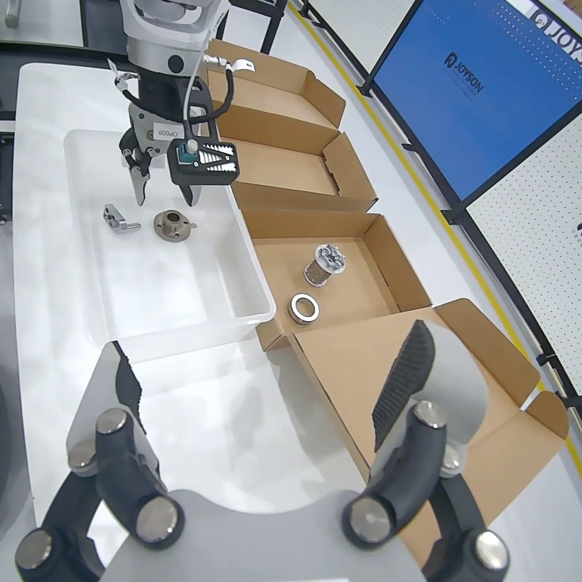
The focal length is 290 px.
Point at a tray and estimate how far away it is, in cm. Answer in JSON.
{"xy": [155, 296], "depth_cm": 38.3}
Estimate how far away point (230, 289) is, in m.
0.427
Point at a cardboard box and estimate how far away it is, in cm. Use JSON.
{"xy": [371, 306], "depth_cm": 54.0}
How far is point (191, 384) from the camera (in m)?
0.349
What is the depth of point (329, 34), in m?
2.742
